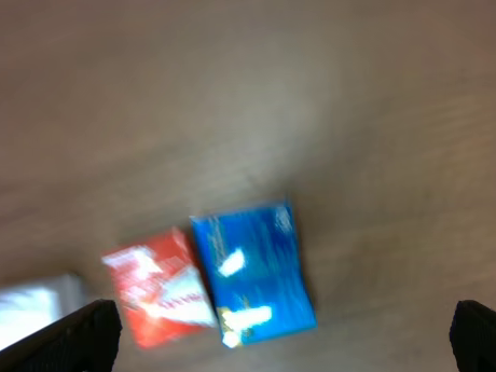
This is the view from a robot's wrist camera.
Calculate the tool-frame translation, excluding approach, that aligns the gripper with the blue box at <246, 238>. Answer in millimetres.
left by 30 mm; down by 85 mm
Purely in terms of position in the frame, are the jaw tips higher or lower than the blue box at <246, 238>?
lower
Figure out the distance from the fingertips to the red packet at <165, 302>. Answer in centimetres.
23.1 cm
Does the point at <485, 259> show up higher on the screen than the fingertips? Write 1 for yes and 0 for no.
1
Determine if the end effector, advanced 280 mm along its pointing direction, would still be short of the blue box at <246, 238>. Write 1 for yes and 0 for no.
0
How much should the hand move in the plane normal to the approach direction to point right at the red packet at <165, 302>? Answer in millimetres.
left by 99 mm; down by 136 mm
